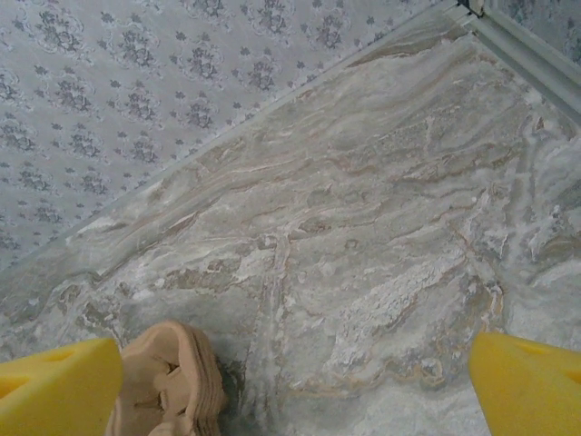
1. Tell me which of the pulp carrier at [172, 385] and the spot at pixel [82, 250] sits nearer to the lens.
The pulp carrier at [172, 385], it seems.
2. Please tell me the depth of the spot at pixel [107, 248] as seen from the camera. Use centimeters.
I'd estimate 56.8cm.
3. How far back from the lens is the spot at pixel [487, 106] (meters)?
Estimated at 0.371m.
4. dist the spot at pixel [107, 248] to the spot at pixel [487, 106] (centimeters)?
It comes to 56.5cm.
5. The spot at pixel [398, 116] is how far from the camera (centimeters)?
Approximately 41.9cm.
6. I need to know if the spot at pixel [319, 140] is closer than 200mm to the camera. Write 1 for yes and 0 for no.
0
